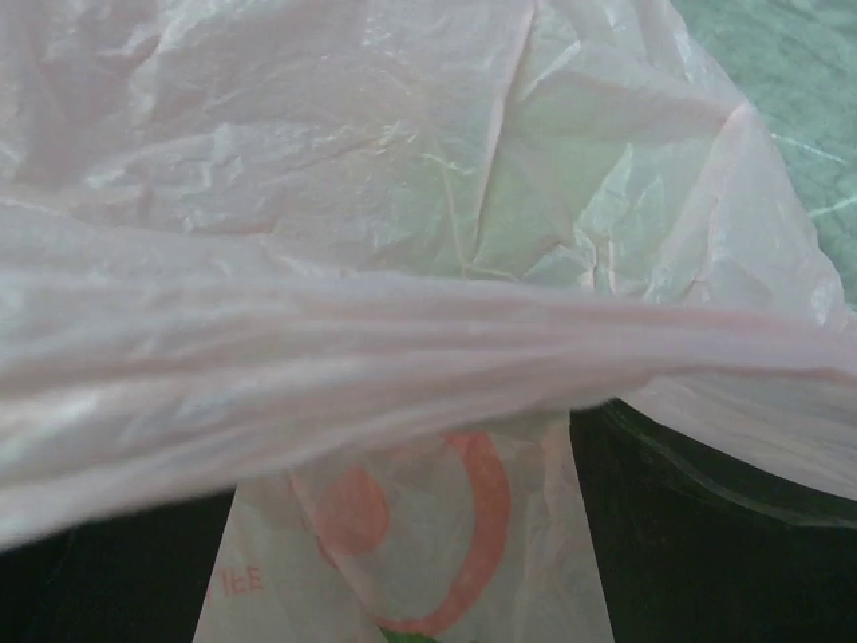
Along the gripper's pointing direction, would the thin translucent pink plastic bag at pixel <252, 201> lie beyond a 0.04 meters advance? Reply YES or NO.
YES.
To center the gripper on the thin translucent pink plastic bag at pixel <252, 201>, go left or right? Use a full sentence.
For alignment with the thin translucent pink plastic bag at pixel <252, 201>, the direction of travel is left.
